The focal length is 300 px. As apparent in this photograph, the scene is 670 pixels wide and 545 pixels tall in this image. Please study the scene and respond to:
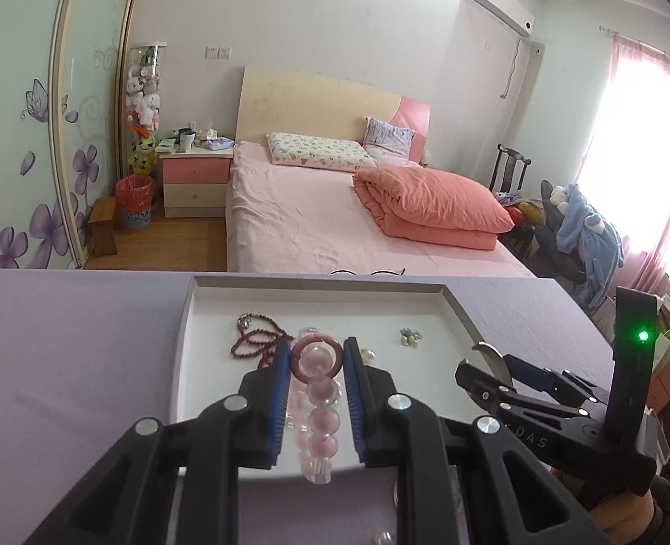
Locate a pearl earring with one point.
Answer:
[382, 539]

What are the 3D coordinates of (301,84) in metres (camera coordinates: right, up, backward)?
(-0.211, 1.291, -1.723)

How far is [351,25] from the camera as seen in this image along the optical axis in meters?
1.568

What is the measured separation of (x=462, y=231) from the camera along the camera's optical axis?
49.59 inches

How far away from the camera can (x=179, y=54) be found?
1346mm

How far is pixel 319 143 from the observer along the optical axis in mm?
1817

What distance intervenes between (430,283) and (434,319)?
4.8cm

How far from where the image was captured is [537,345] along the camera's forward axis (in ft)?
1.278

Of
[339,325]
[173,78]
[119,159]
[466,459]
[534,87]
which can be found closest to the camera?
[466,459]

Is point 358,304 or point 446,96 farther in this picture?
point 446,96

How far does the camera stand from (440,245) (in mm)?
1294

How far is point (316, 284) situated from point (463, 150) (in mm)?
2790

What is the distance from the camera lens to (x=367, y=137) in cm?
202.3

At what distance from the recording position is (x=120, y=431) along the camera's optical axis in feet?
0.548

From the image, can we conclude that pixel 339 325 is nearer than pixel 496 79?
Yes

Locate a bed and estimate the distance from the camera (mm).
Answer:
[343, 221], 1239 mm

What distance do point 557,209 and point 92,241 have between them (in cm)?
298.8

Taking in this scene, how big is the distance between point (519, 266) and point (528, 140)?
186.1cm

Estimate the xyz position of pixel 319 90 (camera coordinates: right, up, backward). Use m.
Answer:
(-0.089, 1.271, -1.785)

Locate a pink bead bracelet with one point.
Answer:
(319, 397)

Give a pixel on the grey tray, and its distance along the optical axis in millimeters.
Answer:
(184, 346), 234 millimeters
